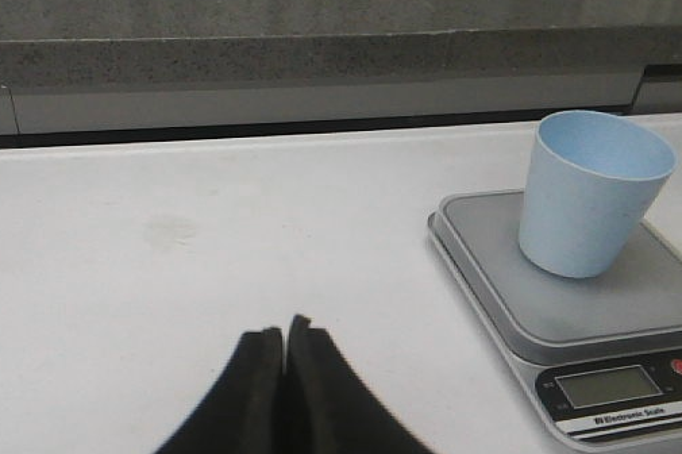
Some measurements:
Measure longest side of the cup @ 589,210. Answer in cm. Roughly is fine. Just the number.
10
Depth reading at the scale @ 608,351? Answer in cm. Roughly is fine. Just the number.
38
